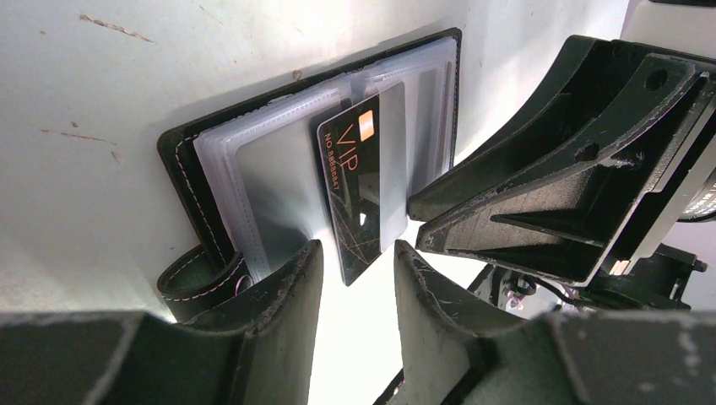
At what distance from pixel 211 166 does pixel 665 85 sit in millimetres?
160

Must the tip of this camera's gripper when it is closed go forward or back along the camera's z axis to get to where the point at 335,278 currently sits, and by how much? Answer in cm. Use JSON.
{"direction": "forward", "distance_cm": 3.9}

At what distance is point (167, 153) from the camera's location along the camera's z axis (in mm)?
107

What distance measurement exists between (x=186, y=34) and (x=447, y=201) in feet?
0.464

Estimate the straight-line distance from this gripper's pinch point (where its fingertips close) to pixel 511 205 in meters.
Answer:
0.073

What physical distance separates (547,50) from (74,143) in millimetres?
334

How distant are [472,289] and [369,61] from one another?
10.71 inches

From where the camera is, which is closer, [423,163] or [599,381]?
[599,381]

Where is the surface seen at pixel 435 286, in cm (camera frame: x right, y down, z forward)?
(2.0, 2.1, 9.4)

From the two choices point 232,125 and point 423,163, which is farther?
point 423,163

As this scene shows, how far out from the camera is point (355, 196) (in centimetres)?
16.1

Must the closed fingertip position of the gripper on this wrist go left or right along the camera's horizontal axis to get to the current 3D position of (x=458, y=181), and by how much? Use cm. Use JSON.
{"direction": "right", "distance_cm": 5.3}

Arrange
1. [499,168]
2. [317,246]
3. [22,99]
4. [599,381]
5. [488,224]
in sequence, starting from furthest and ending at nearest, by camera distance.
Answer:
[499,168] > [488,224] > [317,246] > [22,99] > [599,381]

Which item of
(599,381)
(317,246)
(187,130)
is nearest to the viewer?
(599,381)

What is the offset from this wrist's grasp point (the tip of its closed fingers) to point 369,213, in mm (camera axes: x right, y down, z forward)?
(6, -13, 25)

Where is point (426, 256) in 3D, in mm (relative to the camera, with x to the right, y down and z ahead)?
(48, 38, 262)

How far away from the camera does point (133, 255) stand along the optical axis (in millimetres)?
111

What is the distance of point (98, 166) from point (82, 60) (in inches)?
1.05

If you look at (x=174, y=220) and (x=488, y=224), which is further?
(x=488, y=224)

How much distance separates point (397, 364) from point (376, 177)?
182 mm

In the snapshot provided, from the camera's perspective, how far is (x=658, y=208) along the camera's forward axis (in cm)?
15.3

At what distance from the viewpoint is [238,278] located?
12.3 cm

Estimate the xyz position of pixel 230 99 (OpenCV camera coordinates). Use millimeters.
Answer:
(-42, -34, 118)

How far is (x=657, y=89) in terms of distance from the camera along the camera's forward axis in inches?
5.19

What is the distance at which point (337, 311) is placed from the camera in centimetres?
20.2

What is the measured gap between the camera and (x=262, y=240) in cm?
13.1

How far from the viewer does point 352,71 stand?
0.489 feet
